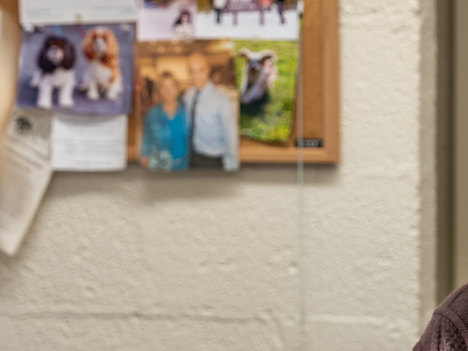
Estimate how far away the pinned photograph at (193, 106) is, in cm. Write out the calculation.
Edges: (186, 41), (186, 169)
Real size ≈ 23.1 cm
Apparent size = 169 - 41 = 128 px
Focal length ≈ 1180 px
Distance from the camera = focal length · real size / apparent size = 1180 · 23.1 / 128 = 213.0 cm
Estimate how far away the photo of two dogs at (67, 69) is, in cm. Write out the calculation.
Edges: (18, 70), (133, 70)
Real size ≈ 21.1 cm
Apparent size = 133 - 18 = 115 px
Distance from the camera = focal length · real size / apparent size = 1180 · 21.1 / 115 = 216.5 cm
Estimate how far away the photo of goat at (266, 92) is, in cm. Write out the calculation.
Edges: (266, 41), (265, 142)
Real size ≈ 17.9 cm
Apparent size = √((266 - 265)² + (142 - 41)²) = 101 px
Distance from the camera = focal length · real size / apparent size = 1180 · 17.9 / 101 = 209.1 cm
